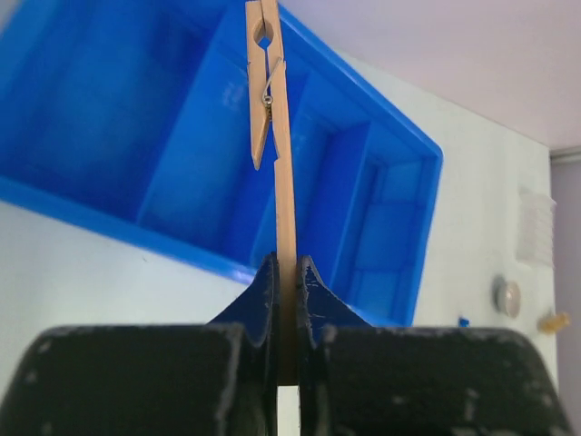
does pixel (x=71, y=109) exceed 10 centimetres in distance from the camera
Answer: Yes
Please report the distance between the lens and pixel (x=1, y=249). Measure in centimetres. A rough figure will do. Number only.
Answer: 22
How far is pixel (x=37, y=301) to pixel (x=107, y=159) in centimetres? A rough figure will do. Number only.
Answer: 11
